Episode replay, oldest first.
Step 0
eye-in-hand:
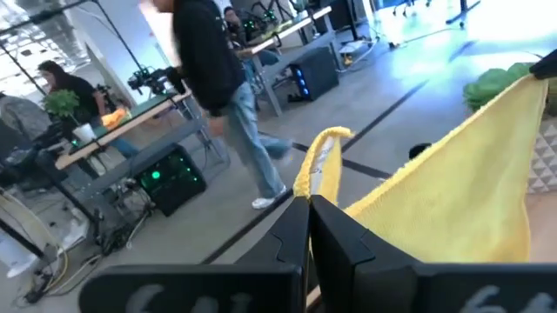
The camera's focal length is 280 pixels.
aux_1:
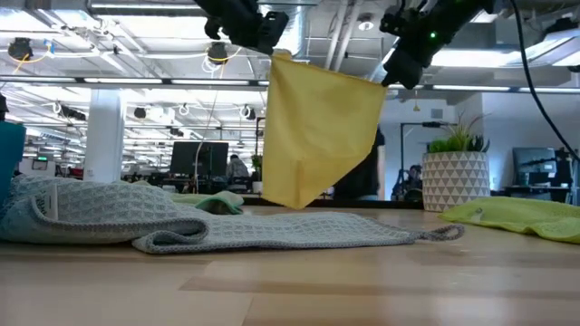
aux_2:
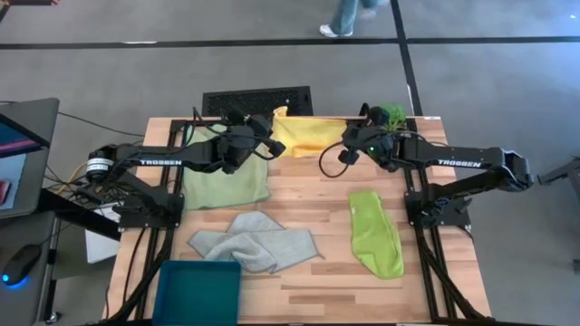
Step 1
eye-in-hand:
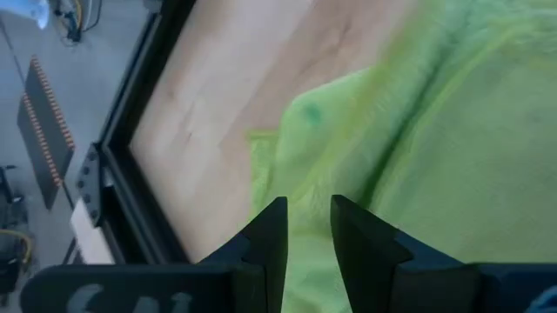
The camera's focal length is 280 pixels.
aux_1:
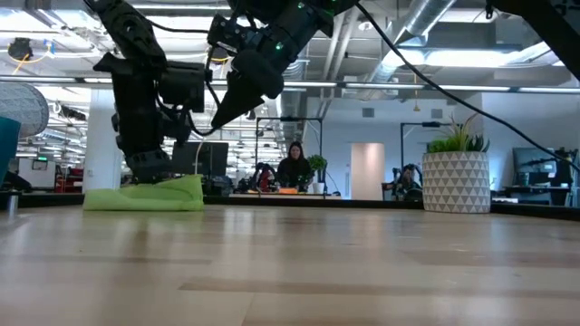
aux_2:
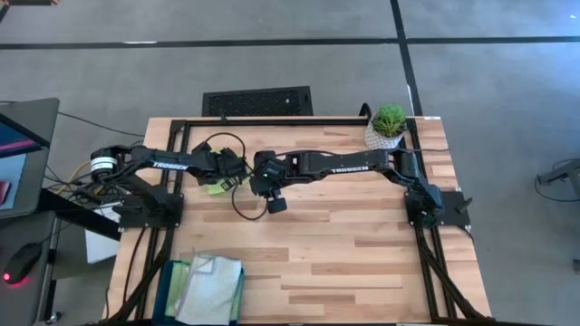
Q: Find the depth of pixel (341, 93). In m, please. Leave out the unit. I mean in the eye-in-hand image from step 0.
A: 3.36
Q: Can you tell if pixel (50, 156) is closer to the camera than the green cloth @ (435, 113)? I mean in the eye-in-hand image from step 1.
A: no
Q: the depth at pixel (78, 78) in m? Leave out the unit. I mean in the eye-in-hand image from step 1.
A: 2.36
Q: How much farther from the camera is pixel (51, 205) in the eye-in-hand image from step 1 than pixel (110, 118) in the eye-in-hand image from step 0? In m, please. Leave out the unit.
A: 0.43
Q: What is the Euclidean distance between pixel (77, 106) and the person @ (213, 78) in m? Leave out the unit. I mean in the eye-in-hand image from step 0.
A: 1.71
